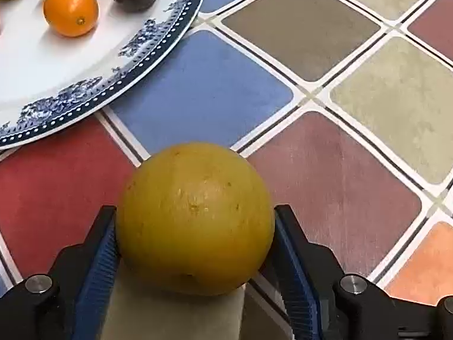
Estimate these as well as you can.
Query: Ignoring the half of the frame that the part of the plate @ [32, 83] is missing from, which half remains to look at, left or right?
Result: left
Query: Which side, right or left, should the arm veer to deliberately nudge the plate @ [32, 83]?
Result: left
